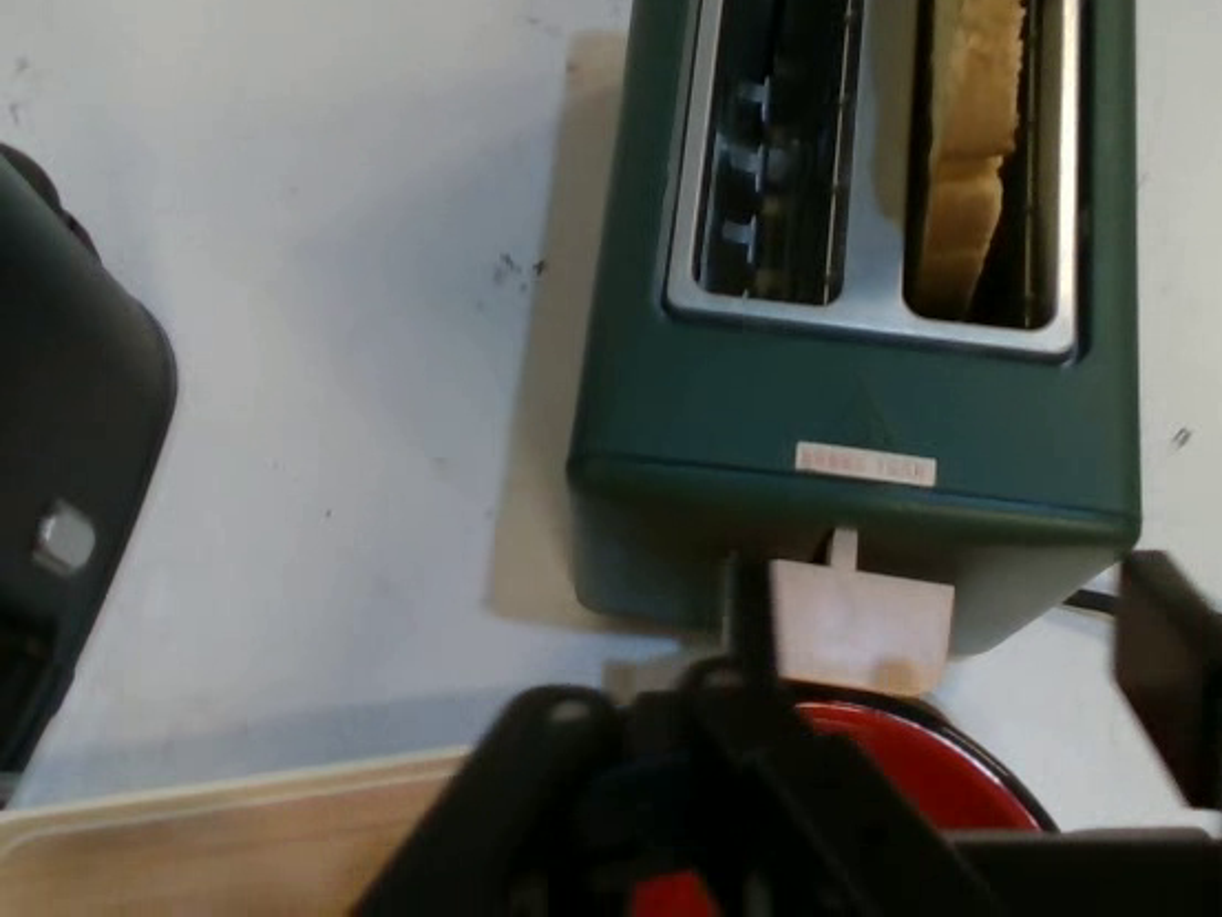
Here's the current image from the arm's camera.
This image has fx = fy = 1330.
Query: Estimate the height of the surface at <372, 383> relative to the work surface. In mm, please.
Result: 0
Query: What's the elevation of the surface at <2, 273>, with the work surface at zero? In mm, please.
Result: 116
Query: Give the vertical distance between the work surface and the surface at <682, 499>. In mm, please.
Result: 151
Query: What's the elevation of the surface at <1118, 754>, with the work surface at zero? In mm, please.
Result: 0
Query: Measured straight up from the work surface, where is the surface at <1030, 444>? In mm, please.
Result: 159
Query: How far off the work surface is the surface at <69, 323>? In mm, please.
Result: 77
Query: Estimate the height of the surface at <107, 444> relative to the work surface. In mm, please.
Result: 38
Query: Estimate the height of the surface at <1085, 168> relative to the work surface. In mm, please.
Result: 157
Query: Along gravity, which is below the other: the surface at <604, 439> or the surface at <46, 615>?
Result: surface at <46, 615>
